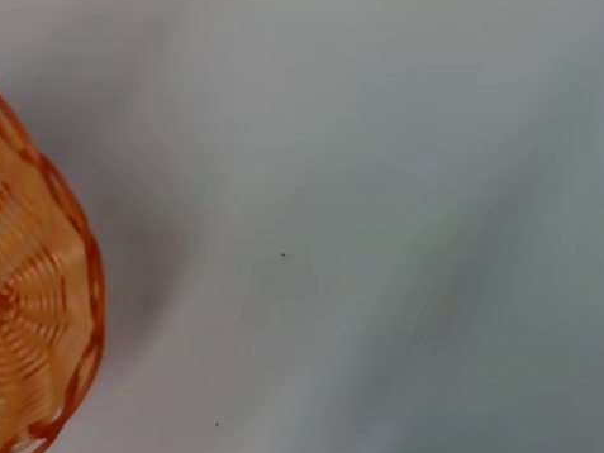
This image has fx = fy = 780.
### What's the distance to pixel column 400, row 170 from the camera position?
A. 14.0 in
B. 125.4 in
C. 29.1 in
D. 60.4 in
A

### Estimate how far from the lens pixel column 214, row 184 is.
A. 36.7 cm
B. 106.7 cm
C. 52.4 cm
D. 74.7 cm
A

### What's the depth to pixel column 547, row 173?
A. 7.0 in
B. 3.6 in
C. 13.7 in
C

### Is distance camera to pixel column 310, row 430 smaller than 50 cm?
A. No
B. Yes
B

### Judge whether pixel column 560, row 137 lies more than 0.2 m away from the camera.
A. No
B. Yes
B

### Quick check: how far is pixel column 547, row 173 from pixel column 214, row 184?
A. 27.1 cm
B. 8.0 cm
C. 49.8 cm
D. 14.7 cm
D

